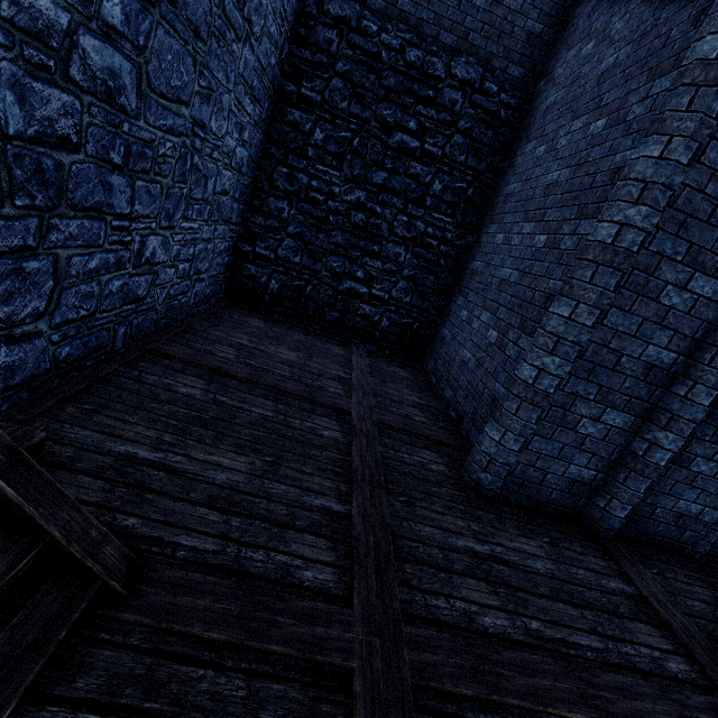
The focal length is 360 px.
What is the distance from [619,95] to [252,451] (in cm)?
598

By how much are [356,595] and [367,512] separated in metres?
0.80

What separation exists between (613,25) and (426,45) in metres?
3.23

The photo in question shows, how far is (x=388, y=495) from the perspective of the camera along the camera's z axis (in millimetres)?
3531

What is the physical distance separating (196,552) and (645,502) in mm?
4859

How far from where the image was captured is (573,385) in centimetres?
372

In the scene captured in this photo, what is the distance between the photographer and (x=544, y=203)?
5.36 metres

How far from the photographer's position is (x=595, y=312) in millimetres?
3465

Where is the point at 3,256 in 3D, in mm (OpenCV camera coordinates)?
(-2378, -687, 2404)

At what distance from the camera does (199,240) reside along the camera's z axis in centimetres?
547

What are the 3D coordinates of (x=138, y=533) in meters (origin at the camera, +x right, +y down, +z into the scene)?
(-1.39, 1.10, 2.27)

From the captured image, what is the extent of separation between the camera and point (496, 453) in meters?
4.03

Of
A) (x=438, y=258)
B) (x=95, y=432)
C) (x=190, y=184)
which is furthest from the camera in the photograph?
(x=438, y=258)

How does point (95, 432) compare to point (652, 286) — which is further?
point (652, 286)

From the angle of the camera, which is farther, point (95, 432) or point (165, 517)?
point (95, 432)

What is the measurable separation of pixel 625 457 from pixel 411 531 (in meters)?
2.67

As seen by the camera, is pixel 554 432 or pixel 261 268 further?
pixel 261 268

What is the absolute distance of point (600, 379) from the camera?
3.71 meters

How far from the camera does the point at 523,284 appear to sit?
520 cm

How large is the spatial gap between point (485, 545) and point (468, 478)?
0.97 metres

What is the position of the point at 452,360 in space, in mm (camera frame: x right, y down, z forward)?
(1777, 32, 6809)

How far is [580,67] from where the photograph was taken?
566 centimetres

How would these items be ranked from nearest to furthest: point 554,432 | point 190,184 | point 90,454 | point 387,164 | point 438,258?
1. point 90,454
2. point 554,432
3. point 190,184
4. point 387,164
5. point 438,258
